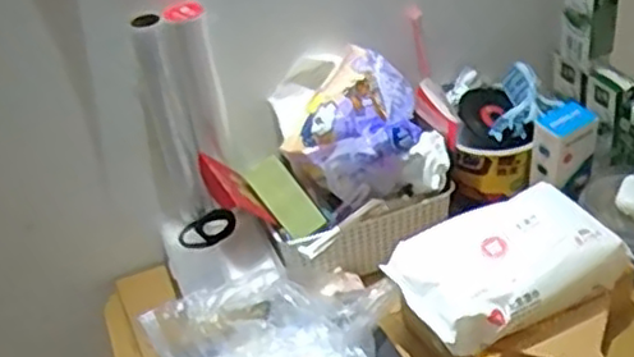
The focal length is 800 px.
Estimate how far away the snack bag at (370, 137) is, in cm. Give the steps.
Edges: (279, 148), (446, 148)
True size: about 19.0 cm
Size in pixels = 446 - 279 = 167 px
Distance = focal length * true size / size in pixels = 800 * 19.0 / 167 = 91.0 cm
